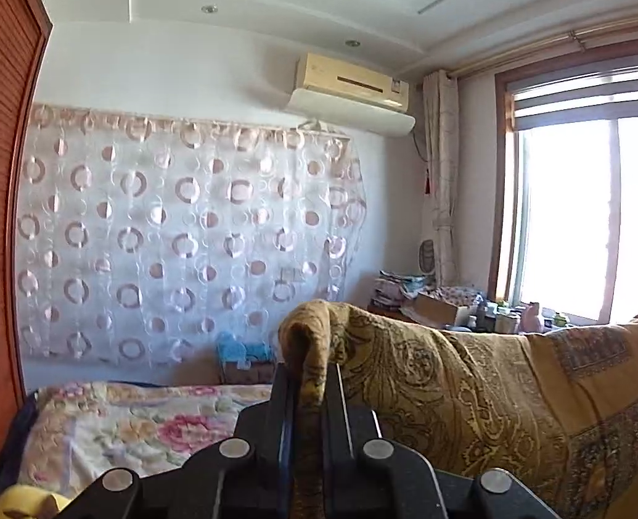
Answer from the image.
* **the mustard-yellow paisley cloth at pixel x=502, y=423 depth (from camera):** 0.5 ft
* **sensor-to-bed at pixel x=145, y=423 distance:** 3.7 ft
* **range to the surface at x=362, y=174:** 8.0 ft
